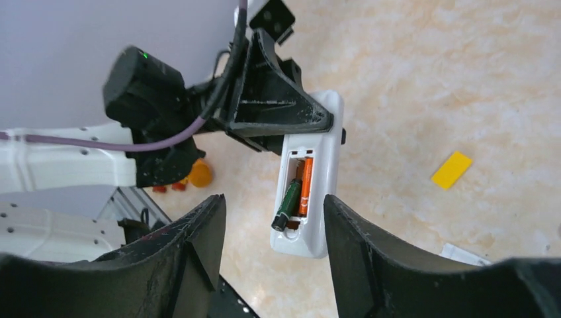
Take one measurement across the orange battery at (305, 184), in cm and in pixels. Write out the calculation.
Actual size ~ 4.4 cm
Edge pixels: (302, 216), (309, 157)
Size in pixels = sqrt((309 - 302)**2 + (216 - 157)**2) = 59 px
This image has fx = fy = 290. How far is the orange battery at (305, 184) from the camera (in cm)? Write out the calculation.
Distance = focal length * actual size / size in pixels = 290 * 4.4 / 59 = 21.6 cm
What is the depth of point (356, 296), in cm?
8.7
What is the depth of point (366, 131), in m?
0.484
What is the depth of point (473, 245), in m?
0.359
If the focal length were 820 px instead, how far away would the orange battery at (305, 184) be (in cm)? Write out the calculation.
Distance = focal length * actual size / size in pixels = 820 * 4.4 / 59 = 61.2 cm
